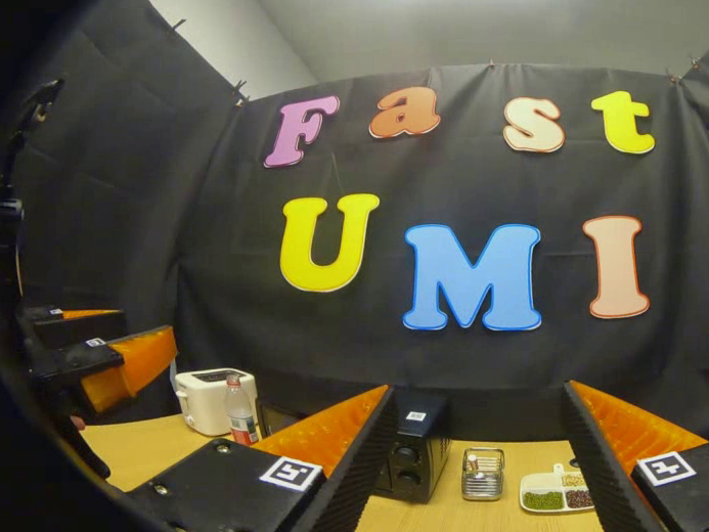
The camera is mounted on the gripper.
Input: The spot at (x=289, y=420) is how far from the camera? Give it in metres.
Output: Roughly 0.535 metres
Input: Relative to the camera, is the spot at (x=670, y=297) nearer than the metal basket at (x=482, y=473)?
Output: No
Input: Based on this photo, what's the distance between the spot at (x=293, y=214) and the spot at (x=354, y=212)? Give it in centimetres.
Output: Roughly 21.3 centimetres
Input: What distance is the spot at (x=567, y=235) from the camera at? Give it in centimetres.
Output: Roughly 67.4 centimetres
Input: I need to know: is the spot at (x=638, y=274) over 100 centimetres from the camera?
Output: No
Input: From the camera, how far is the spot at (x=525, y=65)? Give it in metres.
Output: Roughly 0.844 metres
